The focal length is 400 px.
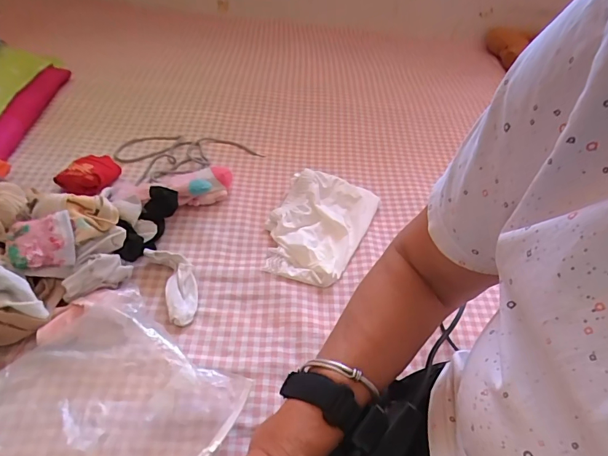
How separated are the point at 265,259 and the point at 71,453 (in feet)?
1.070

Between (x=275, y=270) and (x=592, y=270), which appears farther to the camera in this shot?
(x=275, y=270)

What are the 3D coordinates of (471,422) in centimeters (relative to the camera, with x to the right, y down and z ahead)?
(8.7, 10.2, 20.9)

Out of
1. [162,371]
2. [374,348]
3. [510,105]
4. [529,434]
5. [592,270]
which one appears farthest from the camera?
[162,371]

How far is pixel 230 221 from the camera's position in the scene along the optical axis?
26.89 inches

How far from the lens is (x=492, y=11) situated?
1.182 meters

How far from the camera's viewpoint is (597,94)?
161 millimetres

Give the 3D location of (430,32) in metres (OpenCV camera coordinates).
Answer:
(0.351, -0.545, 1.114)

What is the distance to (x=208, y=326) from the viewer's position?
549mm

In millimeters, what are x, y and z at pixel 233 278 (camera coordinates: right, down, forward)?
(-104, 75, 604)

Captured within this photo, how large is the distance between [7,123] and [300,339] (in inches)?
25.72

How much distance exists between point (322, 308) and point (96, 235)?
324mm

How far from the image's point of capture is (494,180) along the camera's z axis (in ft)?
0.760

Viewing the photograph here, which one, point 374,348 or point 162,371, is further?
point 162,371

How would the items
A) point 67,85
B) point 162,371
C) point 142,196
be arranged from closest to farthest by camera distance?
point 162,371, point 142,196, point 67,85

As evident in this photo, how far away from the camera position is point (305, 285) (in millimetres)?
600

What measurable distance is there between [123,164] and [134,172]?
2.6 cm

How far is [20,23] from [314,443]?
58.80 inches

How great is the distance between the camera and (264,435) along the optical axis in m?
0.289

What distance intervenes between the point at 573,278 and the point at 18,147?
867 mm

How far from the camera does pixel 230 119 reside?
2.899ft

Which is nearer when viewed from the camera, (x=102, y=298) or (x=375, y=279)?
(x=375, y=279)

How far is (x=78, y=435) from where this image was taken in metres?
0.430
